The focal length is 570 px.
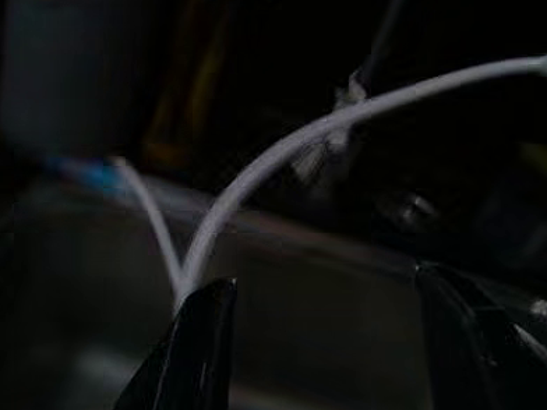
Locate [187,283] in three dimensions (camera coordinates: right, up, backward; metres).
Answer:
(-0.057, -0.052, -0.378)

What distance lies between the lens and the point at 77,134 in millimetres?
486

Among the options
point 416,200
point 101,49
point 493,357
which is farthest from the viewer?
point 416,200

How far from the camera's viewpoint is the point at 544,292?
23.51 inches

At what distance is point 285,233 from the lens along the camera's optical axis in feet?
1.773

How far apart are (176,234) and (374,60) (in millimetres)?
245

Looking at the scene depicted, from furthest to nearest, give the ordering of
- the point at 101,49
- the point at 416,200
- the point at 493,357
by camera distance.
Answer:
the point at 416,200
the point at 101,49
the point at 493,357

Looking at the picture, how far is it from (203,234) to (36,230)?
17.2 centimetres

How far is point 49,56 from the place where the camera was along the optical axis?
0.451 m

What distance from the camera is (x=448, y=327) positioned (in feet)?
0.281

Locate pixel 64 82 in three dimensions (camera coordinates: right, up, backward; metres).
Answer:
(-0.169, 0.100, -0.462)

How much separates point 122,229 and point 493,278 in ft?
1.243

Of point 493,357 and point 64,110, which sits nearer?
point 493,357

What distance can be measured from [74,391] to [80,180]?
20.2 centimetres

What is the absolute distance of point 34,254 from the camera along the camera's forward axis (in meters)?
0.479

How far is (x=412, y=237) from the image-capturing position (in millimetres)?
586

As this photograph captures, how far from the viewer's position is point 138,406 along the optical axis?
0.072 m

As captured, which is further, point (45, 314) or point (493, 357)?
point (45, 314)

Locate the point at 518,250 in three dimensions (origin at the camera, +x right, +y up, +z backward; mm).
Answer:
(261, -48, -597)

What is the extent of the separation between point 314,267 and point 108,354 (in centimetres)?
22.2

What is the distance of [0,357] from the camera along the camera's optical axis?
0.492m

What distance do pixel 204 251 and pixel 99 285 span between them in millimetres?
186
